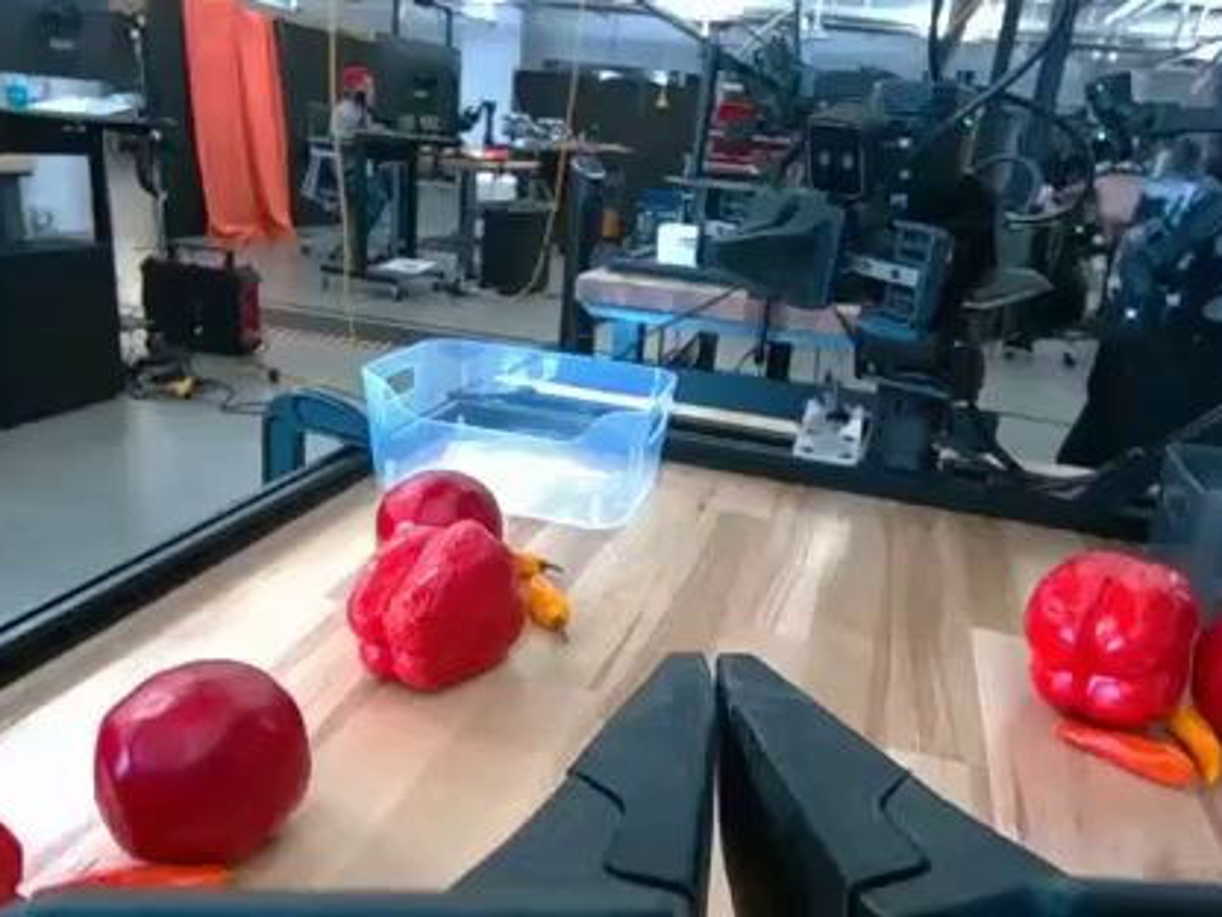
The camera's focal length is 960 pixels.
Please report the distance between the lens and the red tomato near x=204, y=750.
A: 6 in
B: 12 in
B
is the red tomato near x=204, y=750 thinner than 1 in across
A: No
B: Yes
A
